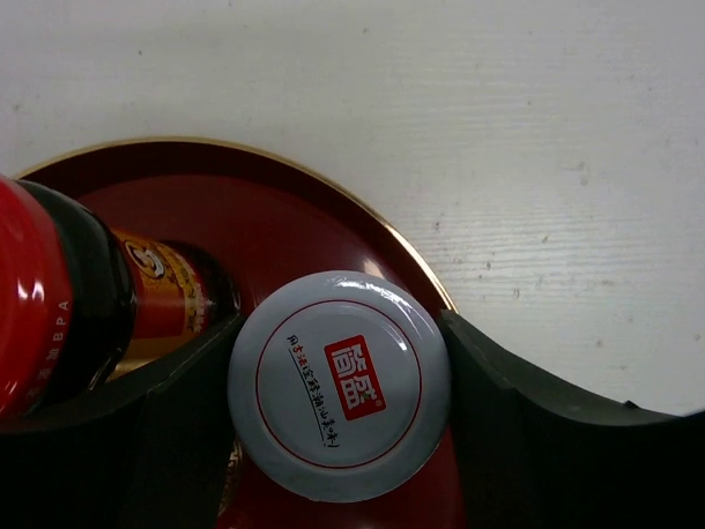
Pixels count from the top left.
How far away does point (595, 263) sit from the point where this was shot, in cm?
22
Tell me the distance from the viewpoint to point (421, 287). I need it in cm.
20
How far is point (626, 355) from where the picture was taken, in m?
0.21
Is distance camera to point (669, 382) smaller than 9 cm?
No.
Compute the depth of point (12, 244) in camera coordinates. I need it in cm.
9
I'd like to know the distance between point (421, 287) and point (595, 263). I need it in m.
0.09
